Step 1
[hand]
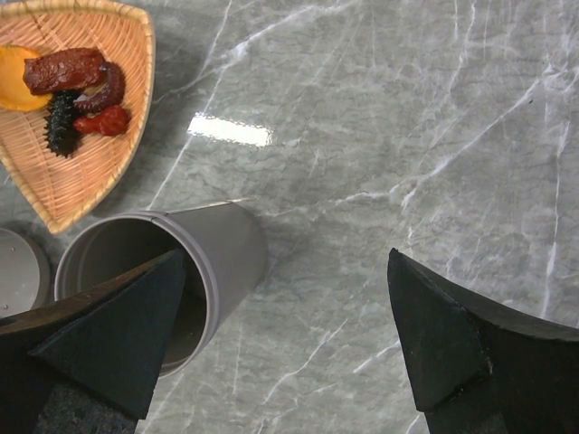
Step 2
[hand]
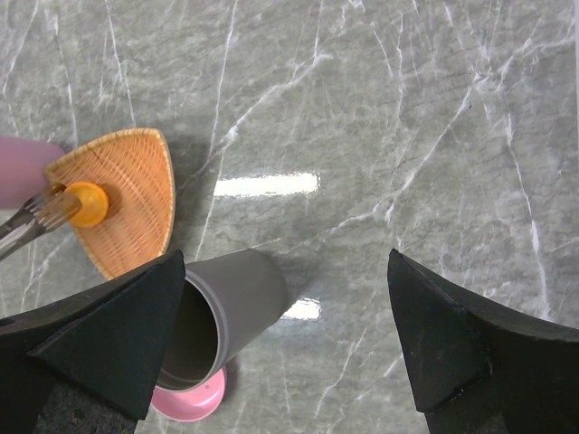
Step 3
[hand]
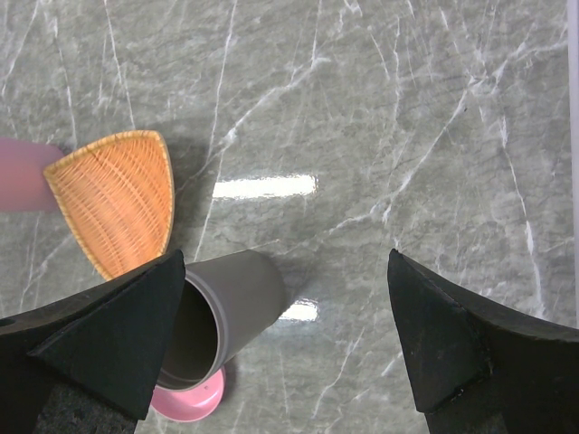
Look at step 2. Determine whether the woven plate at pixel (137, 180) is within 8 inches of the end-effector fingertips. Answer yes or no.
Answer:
No
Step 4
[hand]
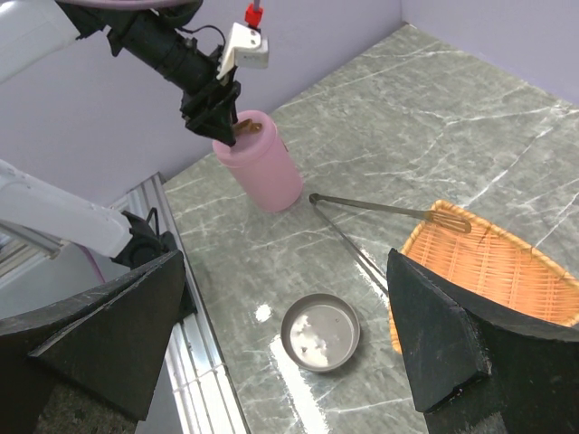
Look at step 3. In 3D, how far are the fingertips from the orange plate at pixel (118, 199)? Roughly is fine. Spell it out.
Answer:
Seventeen inches
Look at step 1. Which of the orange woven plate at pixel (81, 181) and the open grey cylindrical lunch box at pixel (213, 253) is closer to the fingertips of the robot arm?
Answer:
The open grey cylindrical lunch box
